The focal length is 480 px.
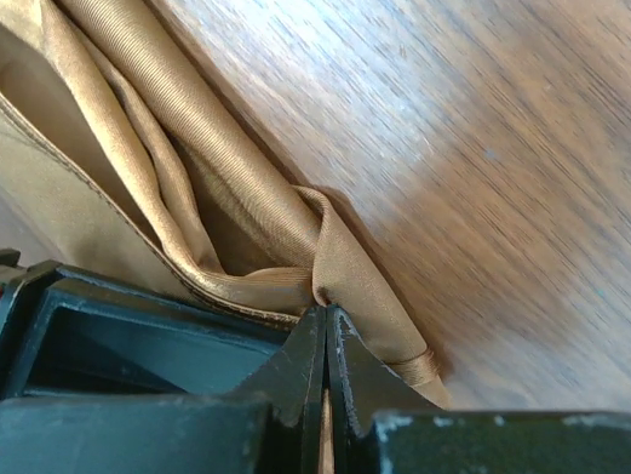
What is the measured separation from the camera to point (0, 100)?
16.5 centimetres

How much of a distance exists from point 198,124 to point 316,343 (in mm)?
72

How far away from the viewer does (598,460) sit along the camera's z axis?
3.0 cm

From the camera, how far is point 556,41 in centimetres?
10.0

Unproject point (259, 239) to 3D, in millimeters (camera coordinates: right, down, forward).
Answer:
(-17, 1, 152)

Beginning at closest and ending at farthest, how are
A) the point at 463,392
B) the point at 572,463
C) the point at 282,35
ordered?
the point at 572,463
the point at 282,35
the point at 463,392

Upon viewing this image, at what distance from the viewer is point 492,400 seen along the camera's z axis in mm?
144

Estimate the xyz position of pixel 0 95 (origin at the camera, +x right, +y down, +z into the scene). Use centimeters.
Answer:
(-10.4, -4.7, 16.2)

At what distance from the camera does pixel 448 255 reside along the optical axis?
0.131 meters

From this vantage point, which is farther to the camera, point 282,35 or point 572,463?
point 282,35

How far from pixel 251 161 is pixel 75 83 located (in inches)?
2.19

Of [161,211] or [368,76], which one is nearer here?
[368,76]

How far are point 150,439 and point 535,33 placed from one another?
4.22 inches

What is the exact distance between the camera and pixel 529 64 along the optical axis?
0.342ft

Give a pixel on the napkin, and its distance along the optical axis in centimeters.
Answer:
[166,143], 14.6 centimeters

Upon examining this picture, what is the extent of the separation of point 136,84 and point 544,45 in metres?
0.109

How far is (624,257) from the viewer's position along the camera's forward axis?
0.111m

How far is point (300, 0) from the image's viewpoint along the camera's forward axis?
12.0 cm
